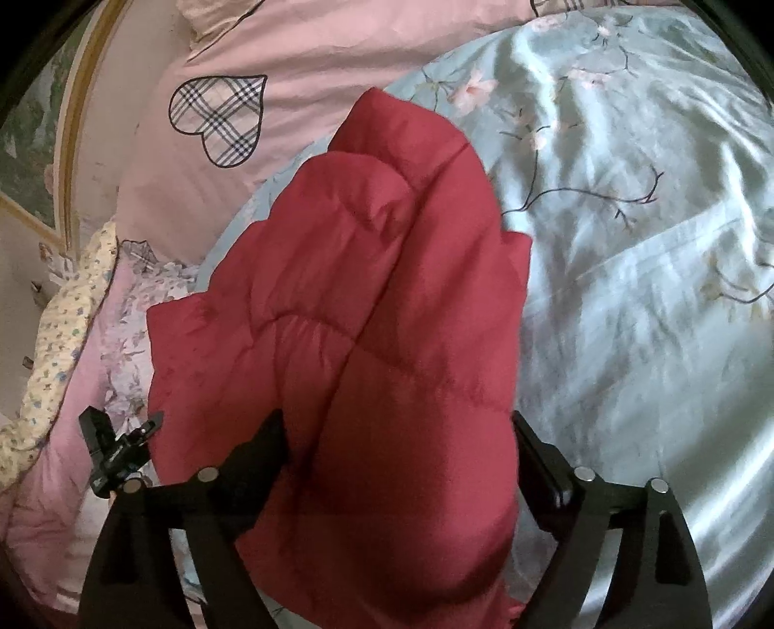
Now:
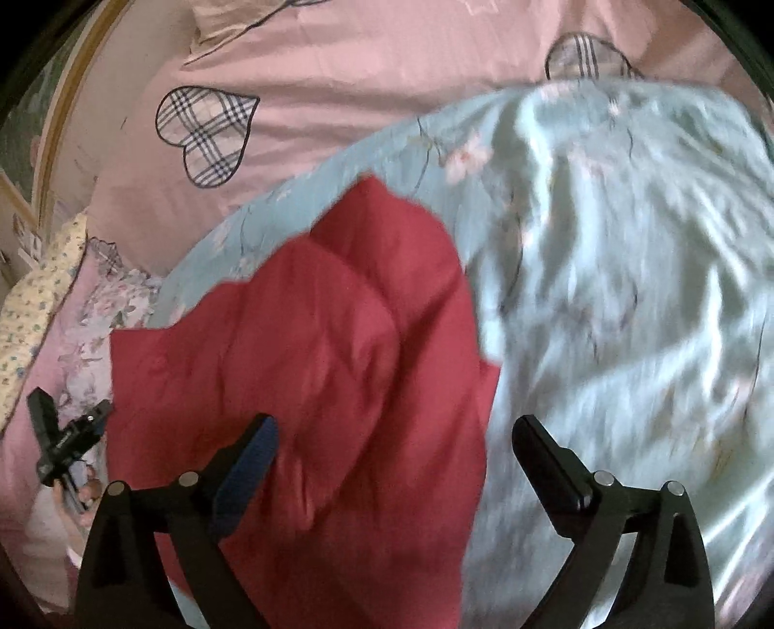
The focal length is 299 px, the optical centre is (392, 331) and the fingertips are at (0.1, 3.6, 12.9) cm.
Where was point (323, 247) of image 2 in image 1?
[338, 151]
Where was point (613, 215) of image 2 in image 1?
[619, 113]
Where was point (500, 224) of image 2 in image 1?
[513, 136]
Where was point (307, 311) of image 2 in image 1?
[327, 198]
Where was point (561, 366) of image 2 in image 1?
[595, 241]
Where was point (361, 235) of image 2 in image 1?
[370, 129]
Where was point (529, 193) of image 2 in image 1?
[536, 107]
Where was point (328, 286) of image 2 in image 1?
[344, 175]
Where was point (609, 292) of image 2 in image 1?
[628, 173]
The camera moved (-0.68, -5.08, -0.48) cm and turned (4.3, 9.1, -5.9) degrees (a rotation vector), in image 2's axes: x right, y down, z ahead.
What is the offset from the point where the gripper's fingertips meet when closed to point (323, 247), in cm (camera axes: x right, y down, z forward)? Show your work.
Same point in image 1: (338, 151)
Lens distortion: too large to triangulate
Depth: about 15.3 cm
Right of the camera: about -3.7 cm
Down from the camera: about -4.5 cm
From the fingertips = (right, down, depth) - fingertips = (-3.7, -4.5, 15.3) - (0.1, 3.6, 12.9) = (-3.8, -8.1, 2.4) cm
Between the fingers? no
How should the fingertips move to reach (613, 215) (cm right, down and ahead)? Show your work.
Same point in image 1: (619, 113)
Lens distortion: too large to triangulate
Depth: about 18.2 cm
Right of the camera: about 18.2 cm
Down from the camera: about -9.6 cm
From the fingertips = (right, down, depth) - fingertips = (18.2, -9.6, 18.2) - (0.1, 3.6, 12.9) = (18.1, -13.2, 5.3) cm
Between the fingers? no
